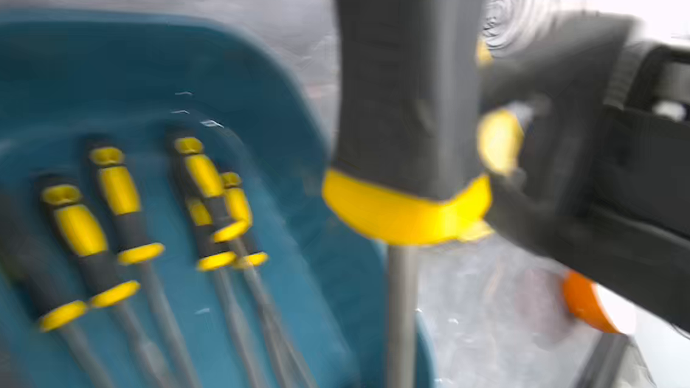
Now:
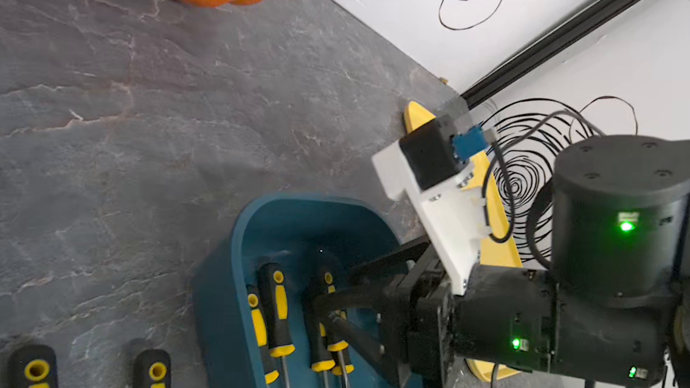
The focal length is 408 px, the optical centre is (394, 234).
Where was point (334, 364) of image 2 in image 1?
[232, 256]
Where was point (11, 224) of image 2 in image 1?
out of view
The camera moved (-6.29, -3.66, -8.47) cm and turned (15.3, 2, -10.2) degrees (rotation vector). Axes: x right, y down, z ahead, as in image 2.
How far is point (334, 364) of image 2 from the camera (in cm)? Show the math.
In image 1: (232, 256)
Lens distortion: small, but non-square pixels can throw off triangulation
Depth by eye ≈ 31.3 cm
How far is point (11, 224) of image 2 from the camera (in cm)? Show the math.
In image 1: out of view, so can't triangulate
Depth by eye ≈ 19.8 cm
